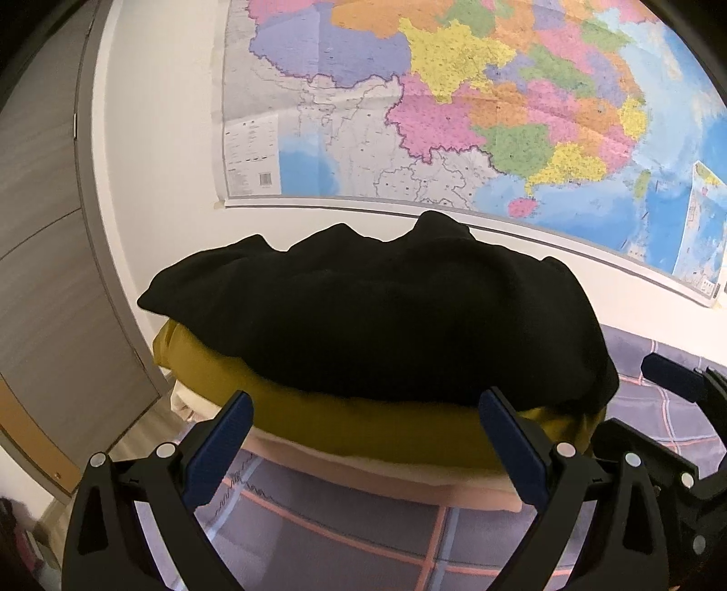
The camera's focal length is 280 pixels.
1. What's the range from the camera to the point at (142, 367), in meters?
0.930 meters.
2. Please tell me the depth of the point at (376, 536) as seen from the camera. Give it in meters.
0.152 meters.
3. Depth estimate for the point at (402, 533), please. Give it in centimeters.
15.3 centimeters.
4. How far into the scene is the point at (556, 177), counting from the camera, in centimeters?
23.8 centimeters.
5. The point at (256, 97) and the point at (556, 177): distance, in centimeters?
43.7 centimeters.
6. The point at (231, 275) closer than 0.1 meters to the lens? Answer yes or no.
No.
